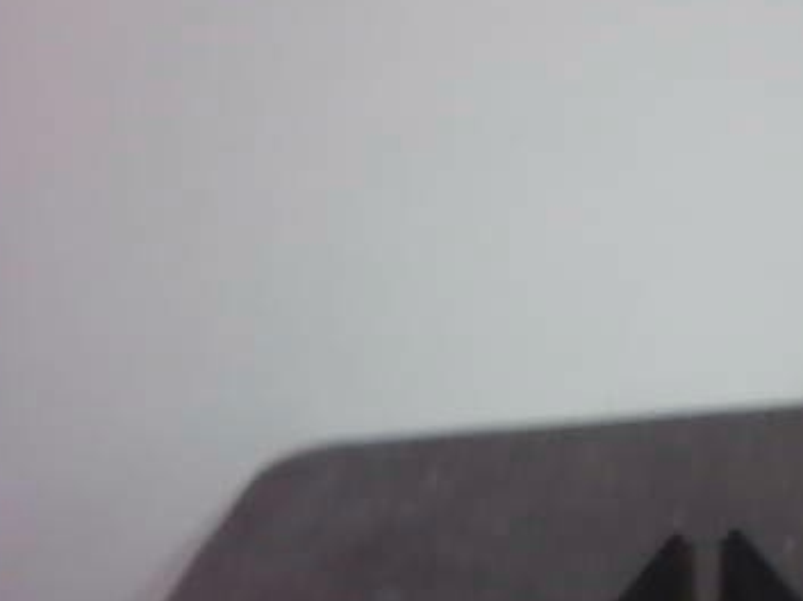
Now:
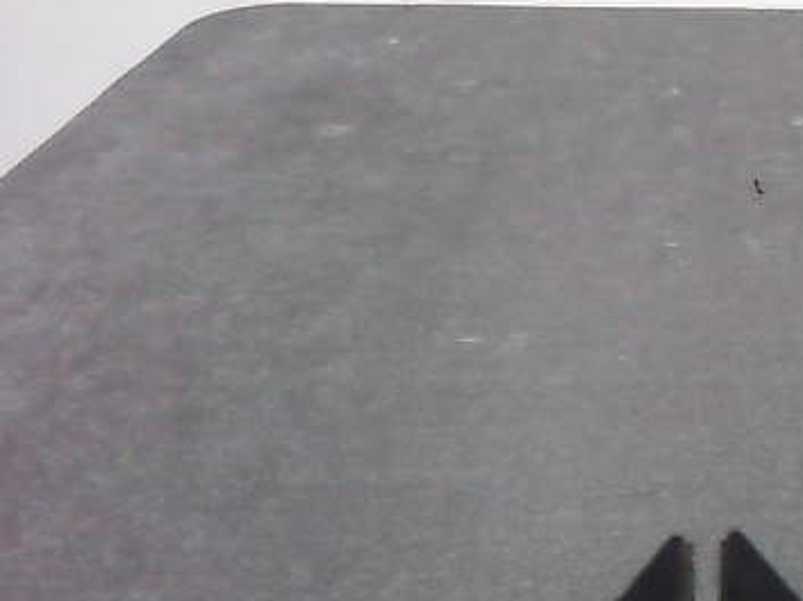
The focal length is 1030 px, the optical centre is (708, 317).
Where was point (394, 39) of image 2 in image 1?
[434, 478]
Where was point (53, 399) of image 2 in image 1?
out of view
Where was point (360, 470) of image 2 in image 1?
out of view
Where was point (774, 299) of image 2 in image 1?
out of view
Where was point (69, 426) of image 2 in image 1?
out of view
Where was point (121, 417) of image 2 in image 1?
out of view
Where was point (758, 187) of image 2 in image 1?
out of view
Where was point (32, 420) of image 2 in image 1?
out of view
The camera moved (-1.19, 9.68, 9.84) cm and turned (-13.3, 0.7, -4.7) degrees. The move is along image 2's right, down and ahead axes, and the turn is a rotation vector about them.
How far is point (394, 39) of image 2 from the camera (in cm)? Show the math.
Match in image 1: (434, 478)
Lens distortion: small
With the camera's turn undone = (434, 478) rotated by (13.3, -0.7, 4.7) degrees = (420, 214)
Shift in y = 214 - 39 = 175 px
Pixels from centre = 214 - 317 = -103 px
Depth = (focal length × move down - pixels from centre × move ahead) / shift = (1030 × 9.68 - (-103) × 9.84) / 175 = (9970.4 - (-1013.52)) / 175 = 10983.92 / 175 = 62.8 cm
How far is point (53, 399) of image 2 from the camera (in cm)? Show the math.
Match in image 1: out of view, so can't triangulate
Depth by eye ≈ 33.2 cm
